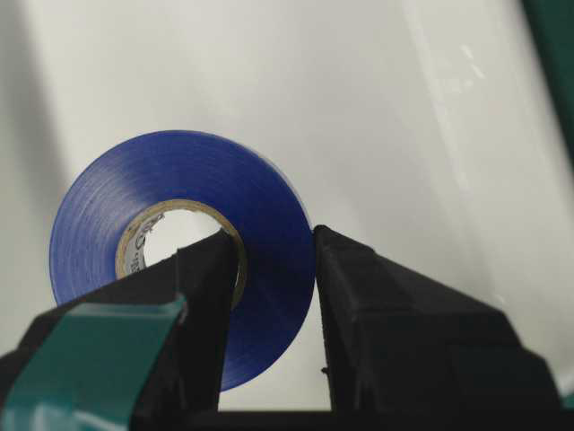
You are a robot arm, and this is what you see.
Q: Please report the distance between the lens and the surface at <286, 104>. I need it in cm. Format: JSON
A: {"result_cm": 24.9}
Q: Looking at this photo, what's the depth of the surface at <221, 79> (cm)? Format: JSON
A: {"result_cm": 24.7}
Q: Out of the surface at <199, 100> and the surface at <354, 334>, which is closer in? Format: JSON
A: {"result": "surface at <354, 334>"}
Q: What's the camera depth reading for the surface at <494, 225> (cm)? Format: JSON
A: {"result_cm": 24.6}
